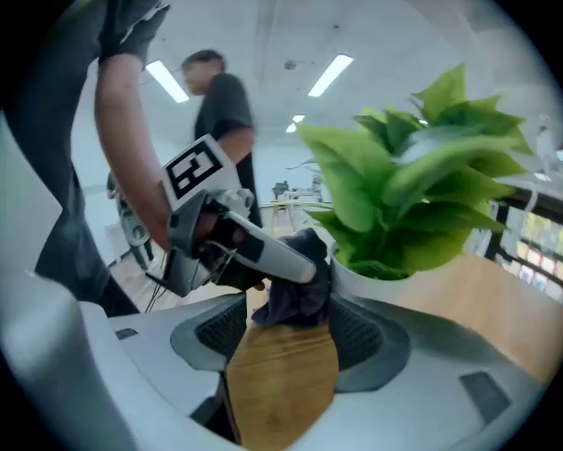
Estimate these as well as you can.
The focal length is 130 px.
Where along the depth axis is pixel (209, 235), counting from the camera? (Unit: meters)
0.129

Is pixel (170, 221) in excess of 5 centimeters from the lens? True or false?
True

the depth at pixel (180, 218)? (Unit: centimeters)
11.4

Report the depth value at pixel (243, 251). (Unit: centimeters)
12.3

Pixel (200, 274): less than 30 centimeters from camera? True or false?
True

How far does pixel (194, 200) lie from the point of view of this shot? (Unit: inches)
4.6

